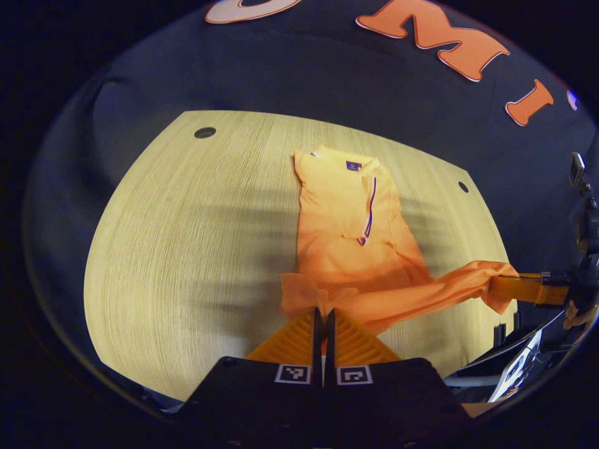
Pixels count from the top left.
From where the picture was taken, the shirt at [355, 231] is about 0.322 m away.
The depth at pixel [410, 225] is 0.364 m.
The straight-line distance between the shirt at [355, 231] and pixel [369, 367] is 0.275 m.
The distance from the camera to pixel [473, 244] is 0.369 m.
The vector from pixel [473, 244] to pixel [283, 355] has a length of 0.542 m.
